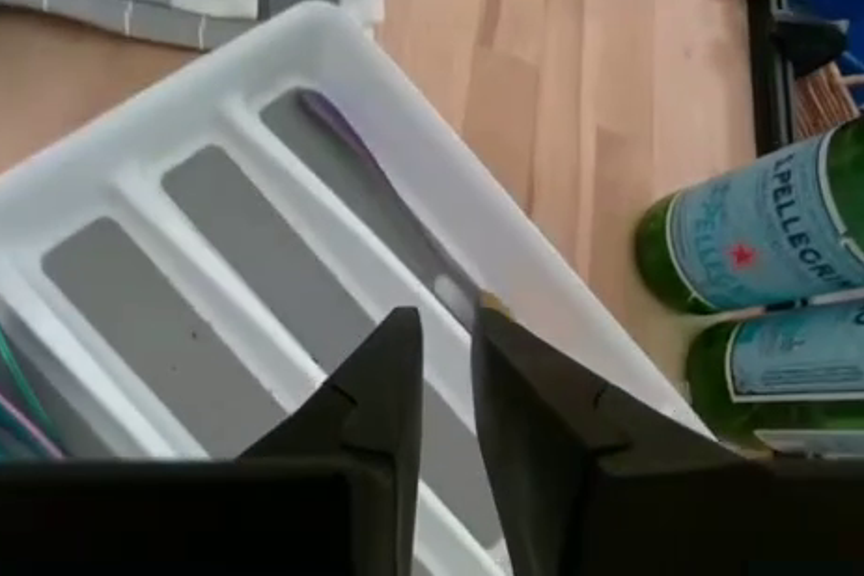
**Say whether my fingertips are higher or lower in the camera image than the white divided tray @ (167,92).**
lower

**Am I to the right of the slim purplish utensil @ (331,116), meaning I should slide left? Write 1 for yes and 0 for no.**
1

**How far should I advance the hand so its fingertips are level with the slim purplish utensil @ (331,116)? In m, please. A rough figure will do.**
0.23

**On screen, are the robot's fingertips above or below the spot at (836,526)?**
above

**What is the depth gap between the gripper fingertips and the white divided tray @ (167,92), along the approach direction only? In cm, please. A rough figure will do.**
16

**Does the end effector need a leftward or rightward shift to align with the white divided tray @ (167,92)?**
left

